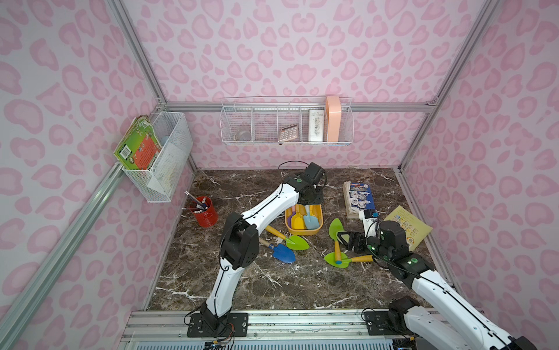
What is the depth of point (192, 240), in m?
0.96
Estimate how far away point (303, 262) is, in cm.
89.1
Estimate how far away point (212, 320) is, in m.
0.63
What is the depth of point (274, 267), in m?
0.88
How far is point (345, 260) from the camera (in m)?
0.89
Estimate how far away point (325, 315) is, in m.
0.78
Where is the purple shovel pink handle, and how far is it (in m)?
(289, 219), 1.006 m
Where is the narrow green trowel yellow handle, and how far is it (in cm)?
(336, 226), 98.7 cm
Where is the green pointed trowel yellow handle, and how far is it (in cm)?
(293, 242), 94.6 cm
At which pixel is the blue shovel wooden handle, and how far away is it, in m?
(282, 252), 0.918 m
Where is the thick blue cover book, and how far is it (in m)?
(358, 197), 1.072 m
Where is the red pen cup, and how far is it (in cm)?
(201, 206), 97.0 cm
